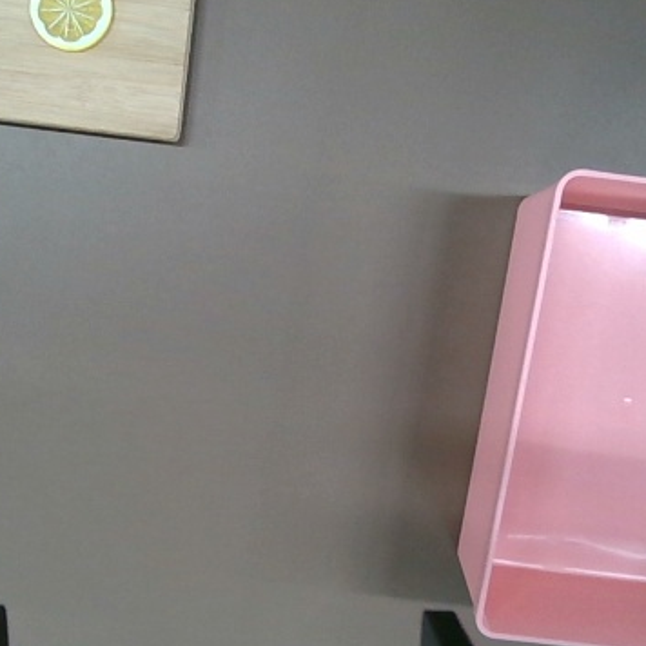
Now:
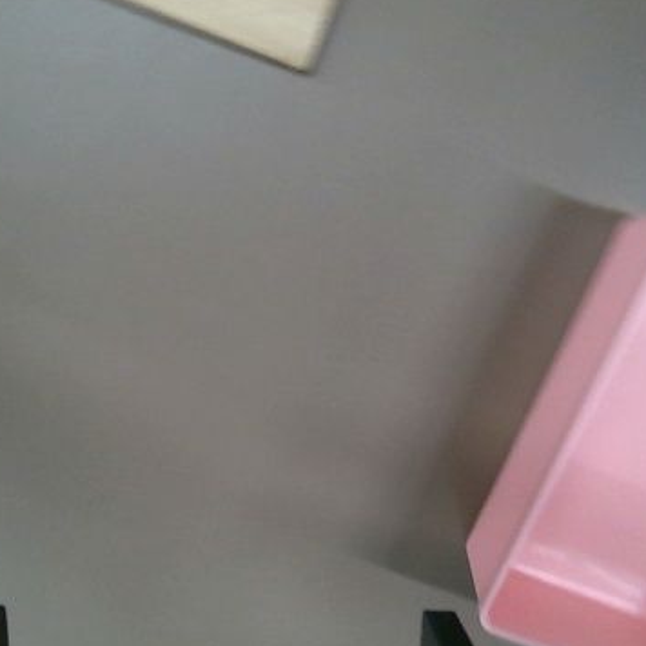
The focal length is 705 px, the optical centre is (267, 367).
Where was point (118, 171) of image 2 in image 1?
[30, 276]
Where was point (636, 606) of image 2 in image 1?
[639, 574]
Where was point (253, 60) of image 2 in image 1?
[128, 143]
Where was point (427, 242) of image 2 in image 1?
[337, 270]
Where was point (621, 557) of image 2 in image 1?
[615, 529]
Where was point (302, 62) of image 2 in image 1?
[173, 134]
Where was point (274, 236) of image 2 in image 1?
[191, 300]
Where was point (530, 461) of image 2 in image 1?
[490, 457]
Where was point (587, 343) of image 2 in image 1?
[511, 329]
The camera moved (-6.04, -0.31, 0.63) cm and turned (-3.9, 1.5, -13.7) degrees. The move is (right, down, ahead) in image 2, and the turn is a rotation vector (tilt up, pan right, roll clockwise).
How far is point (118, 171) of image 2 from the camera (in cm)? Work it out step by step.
Same point in image 1: (30, 276)
Lens distortion: small
Corrected for the turn = (30, 276) rotated by (3.9, -1.5, 13.7) degrees = (41, 169)
Shift in x = 41 - 118 = -77 px
Pixels from centre = 41 - 267 = -226 px
Depth = (focal length · move right - pixels from centre · move ahead) / shift = (705 · (-6.04) - (-226) · 0.63) / (-77) = (-4258.2 - (-142.38)) / (-77) = -4115.82 / (-77) = 53.5 cm
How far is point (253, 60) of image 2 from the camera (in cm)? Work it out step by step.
Same point in image 1: (128, 143)
Lens distortion: small
Corrected for the turn = (128, 143) rotated by (3.9, -1.5, 13.7) degrees = (170, 58)
Shift in x = 170 - 253 = -83 px
Pixels from centre = 170 - 267 = -97 px
Depth = (focal length · move right - pixels from centre · move ahead) / shift = (705 · (-6.04) - (-97) · 0.63) / (-83) = (-4258.2 - (-61.11)) / (-83) = -4197.09 / (-83) = 50.6 cm
